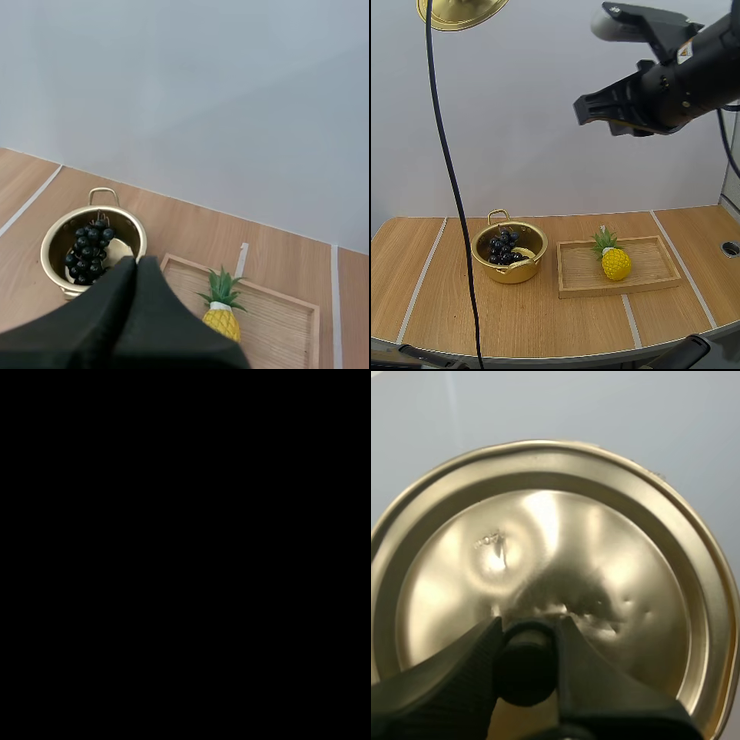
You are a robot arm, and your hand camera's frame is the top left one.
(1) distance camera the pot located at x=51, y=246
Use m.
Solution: 0.461 meters
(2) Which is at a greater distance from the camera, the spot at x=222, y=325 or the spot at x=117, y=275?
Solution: the spot at x=222, y=325
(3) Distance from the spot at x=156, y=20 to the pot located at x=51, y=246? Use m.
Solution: 0.368 meters
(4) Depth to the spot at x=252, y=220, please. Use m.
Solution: 0.610 meters
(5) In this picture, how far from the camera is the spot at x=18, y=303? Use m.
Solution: 0.453 meters
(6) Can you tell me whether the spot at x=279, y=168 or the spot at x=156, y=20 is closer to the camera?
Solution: the spot at x=156, y=20
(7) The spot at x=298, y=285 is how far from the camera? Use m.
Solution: 0.518 meters
